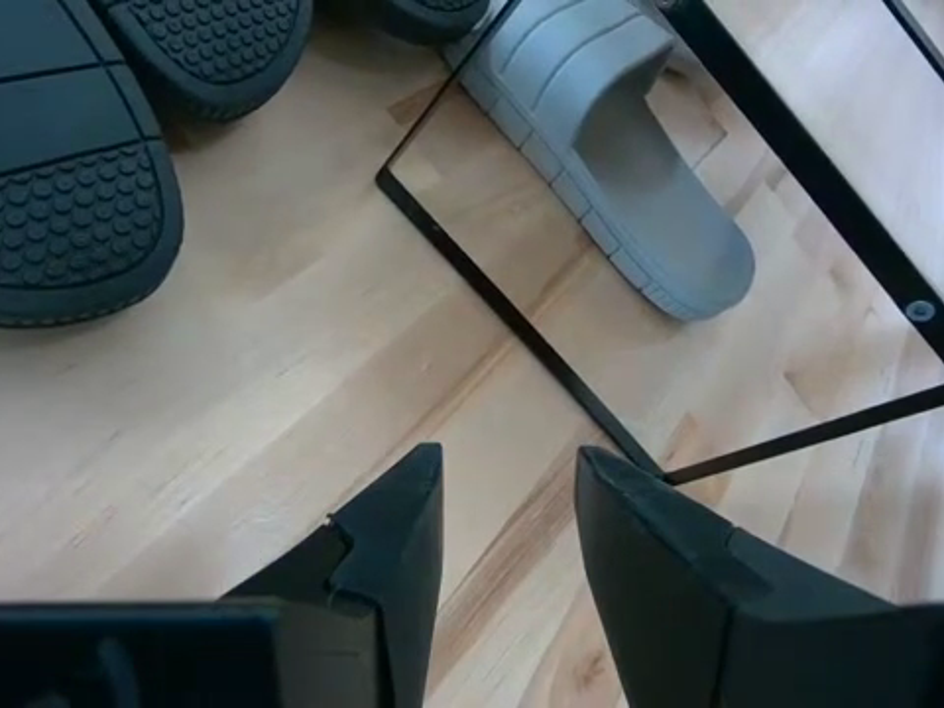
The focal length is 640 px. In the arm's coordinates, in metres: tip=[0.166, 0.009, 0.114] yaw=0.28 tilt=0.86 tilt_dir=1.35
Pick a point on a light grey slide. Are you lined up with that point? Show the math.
Light grey slide: pixel (563, 69)
Where the gripper would land if lowered straight down: (301, 538)
Offset right in the picture ~ 0.099 m
Offset up in the picture ~ 0.222 m
Picture right, in the arm's axes = (cos(yaw), sin(yaw)) = (cos(0.28), sin(0.28)) = (0.961, 0.276)
Picture up, in the arm's axes = (-sin(yaw), cos(yaw)) = (-0.276, 0.961)
Move = offset right * picture right + offset up * picture up = 0.099 * (0.961, 0.276) + 0.222 * (-0.276, 0.961) = (0.034, 0.241) m
Goal = tip + move = (0.166, 0.009) + (0.034, 0.241) = (0.200, 0.250) m
Distance to move = sqrt(0.034**2 + 0.241**2) = 0.243 m
Lined up (within 0.02 m)? 0.243 >= 0.02, so no
